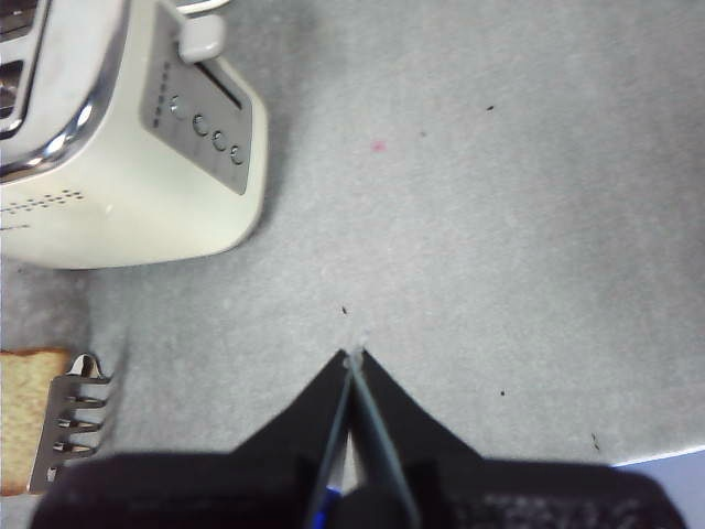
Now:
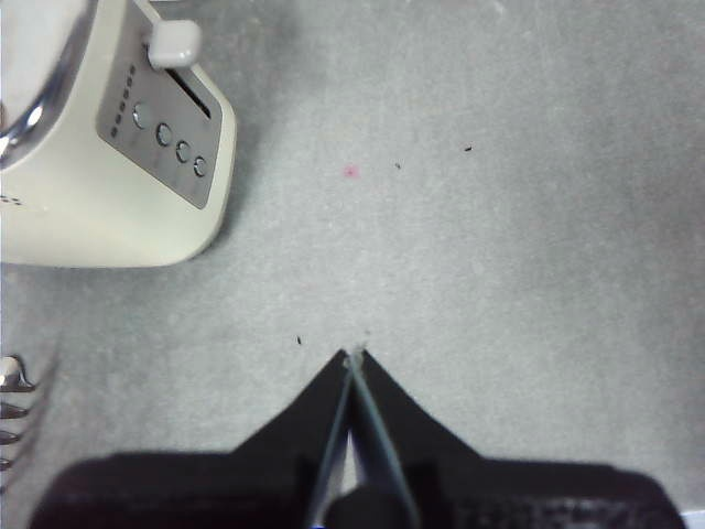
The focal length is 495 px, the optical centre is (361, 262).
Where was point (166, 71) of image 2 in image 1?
[197, 65]
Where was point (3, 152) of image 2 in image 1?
[60, 148]
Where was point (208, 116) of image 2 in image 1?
[239, 107]
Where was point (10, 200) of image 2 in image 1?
[72, 194]
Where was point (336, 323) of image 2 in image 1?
[378, 290]
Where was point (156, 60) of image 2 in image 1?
[187, 55]
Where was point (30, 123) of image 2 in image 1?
[81, 122]
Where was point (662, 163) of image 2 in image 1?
[690, 94]
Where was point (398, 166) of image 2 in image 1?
[423, 134]
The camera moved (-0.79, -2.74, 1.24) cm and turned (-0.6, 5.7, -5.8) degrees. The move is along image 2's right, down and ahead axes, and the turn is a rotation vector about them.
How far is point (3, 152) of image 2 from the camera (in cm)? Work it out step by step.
In image 1: (60, 148)
Lens distortion: small
Without the rotation = (60, 148) rotated by (0.6, -5.7, 5.8) degrees = (2, 100)
Parallax in y = 100 - 152 = -52 px
Pixels from centre = 100 - 262 = -162 px
Depth = (focal length · move down - pixels from centre · move ahead) / parallax = (495 · (-2.74) - (-162) · 1.24) / (-52) = (-1356.3 - (-200.88)) / (-52) = -1155.42 / (-52) = 22.2 cm
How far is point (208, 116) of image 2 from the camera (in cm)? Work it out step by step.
In image 1: (239, 107)
Lens distortion: small
Without the rotation = (239, 107) rotated by (0.6, -5.7, 5.8) degrees = (202, 82)
Parallax in y = 82 - 116 = -34 px
Pixels from centre = 82 - 262 = -180 px
Depth = (focal length · move down - pixels from centre · move ahead) / parallax = (495 · (-2.74) - (-180) · 1.24) / (-34) = (-1356.3 - (-223.2)) / (-34) = -1133.1 / (-34) = 33.3 cm
